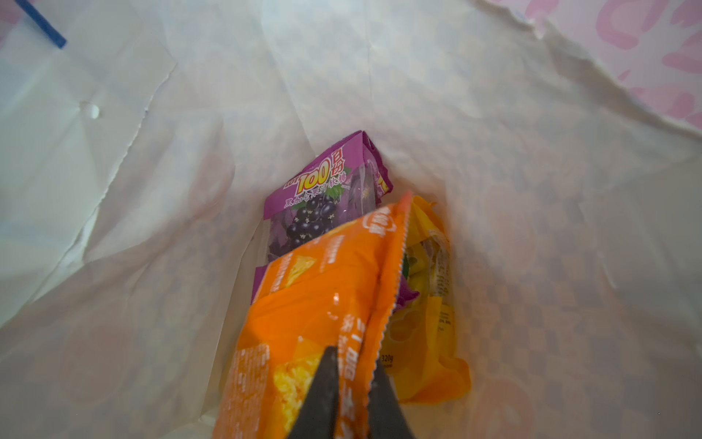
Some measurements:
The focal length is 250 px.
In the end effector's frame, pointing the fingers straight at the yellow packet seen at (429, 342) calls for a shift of 5.8 cm right and 6.1 cm down.
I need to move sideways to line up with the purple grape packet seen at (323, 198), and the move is 2.1 cm left.
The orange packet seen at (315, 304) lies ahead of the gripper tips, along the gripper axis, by 1.8 cm.
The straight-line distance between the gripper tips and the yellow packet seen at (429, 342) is 10.1 cm.
